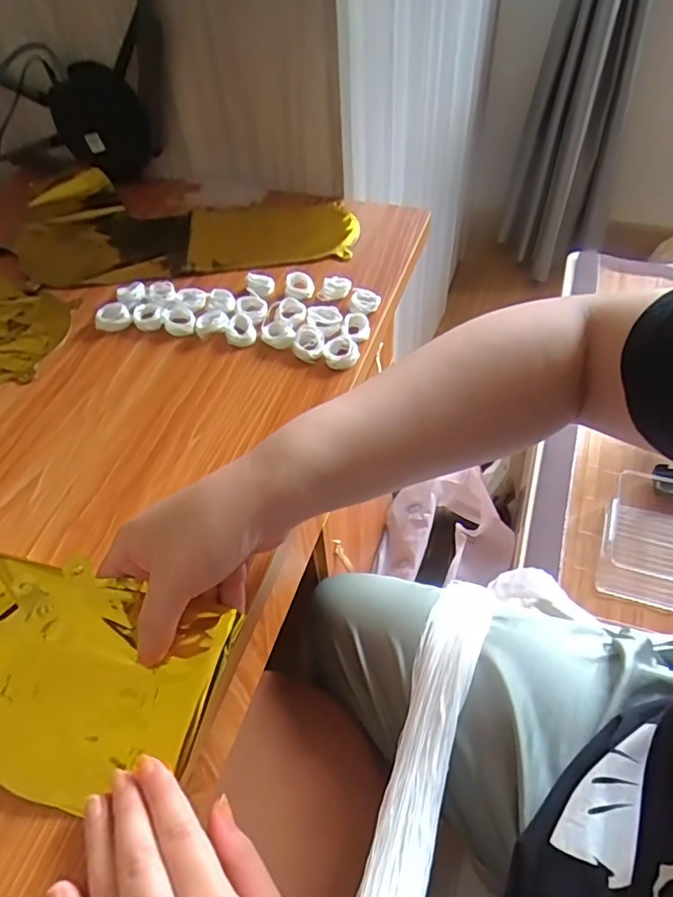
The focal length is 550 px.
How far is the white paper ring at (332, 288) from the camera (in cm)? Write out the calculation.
Endpoints: (319, 290), (351, 290)
Physical span ~ 3.0 cm
Apparent span = 351 - 319 = 32 px
Distance from the camera = focal length * physical span / apparent span = 550 * 3.0 / 32 = 51.6 cm
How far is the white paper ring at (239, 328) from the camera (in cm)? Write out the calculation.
Endpoints: (240, 312), (240, 348)
Physical span ~ 3.1 cm
Apparent span = 348 - 312 = 36 px
Distance from the camera = focal length * physical span / apparent span = 550 * 3.1 / 36 = 47.4 cm
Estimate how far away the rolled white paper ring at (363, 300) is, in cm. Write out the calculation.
Endpoints: (350, 297), (379, 306)
Physical span ~ 2.8 cm
Apparent span = sqrt((379 - 350)**2 + (306 - 297)**2) = 30 px
Distance from the camera = focal length * physical span / apparent span = 550 * 2.8 / 30 = 51.3 cm
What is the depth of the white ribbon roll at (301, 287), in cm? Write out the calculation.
Endpoints: (299, 271), (299, 300)
Physical span ~ 2.8 cm
Apparent span = 300 - 271 = 29 px
Distance from the camera = focal length * physical span / apparent span = 550 * 2.8 / 29 = 53.1 cm
